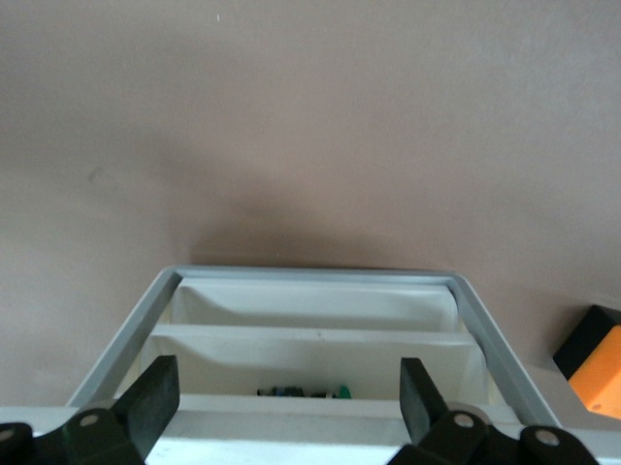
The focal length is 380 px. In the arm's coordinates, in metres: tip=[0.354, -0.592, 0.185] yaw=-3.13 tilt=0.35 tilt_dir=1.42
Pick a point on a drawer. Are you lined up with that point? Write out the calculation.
Drawer: at (311, 300)
Spot straight below the gripper: (313, 215)
Error right in the image: about -0.002 m
Error up in the image: about -0.076 m
Image right, in the arm's axes = (cos(yaw), sin(yaw)) = (cos(-3.13), sin(-3.13)) = (-1.000, -0.012)
Image up, in the arm's axes = (-sin(yaw), cos(yaw)) = (0.012, -1.000)
Move = error right * image right + error up * image up = -0.002 * (-1.000, -0.012) + (-0.076) * (0.012, -1.000) = (0.001, 0.076) m
Target = tip + move = (0.354, -0.592) + (0.001, 0.076) = (0.355, -0.516) m
Distance to move = sqrt(0.001^2 + 0.076^2) = 0.076 m
Lined up (within 0.02 m)? 0.076 >= 0.02, so no
